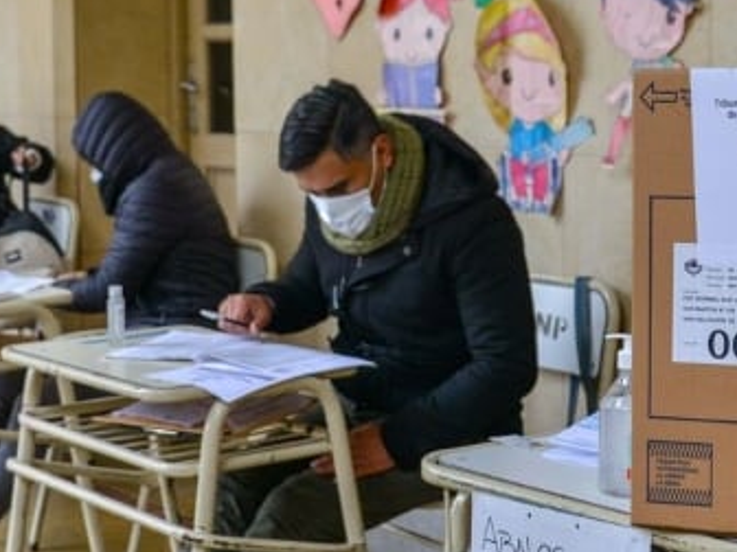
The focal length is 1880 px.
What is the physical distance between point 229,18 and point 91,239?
2.55ft

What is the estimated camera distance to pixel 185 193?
13.8 ft

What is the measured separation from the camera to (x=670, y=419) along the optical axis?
6.79ft

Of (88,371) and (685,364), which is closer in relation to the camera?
(685,364)

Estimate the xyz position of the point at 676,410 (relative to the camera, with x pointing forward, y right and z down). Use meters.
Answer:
(2.07, 0.33, 0.15)

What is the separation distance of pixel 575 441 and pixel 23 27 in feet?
11.6

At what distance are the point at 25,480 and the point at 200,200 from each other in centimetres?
104

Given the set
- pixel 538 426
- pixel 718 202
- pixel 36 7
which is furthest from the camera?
pixel 36 7

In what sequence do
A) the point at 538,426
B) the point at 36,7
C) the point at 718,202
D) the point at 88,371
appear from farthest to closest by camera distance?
the point at 36,7, the point at 538,426, the point at 88,371, the point at 718,202

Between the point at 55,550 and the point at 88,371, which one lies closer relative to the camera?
the point at 88,371

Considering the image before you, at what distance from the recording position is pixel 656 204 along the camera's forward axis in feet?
6.75

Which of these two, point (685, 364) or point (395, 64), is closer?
point (685, 364)

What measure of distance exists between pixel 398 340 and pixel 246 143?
4.32ft

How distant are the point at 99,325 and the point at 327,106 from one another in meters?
2.20

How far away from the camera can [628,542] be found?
216 centimetres

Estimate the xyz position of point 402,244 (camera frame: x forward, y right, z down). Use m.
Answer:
(3.33, 0.06, -0.06)

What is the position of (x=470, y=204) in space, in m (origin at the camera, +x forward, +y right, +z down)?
(3.29, 0.18, -0.12)

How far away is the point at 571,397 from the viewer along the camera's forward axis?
3.75 m

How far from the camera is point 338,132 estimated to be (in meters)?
3.24

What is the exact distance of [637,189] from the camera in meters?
2.05

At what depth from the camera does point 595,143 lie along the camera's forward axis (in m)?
3.71

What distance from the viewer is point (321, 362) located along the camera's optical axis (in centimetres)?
307

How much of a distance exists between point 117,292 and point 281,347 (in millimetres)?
365
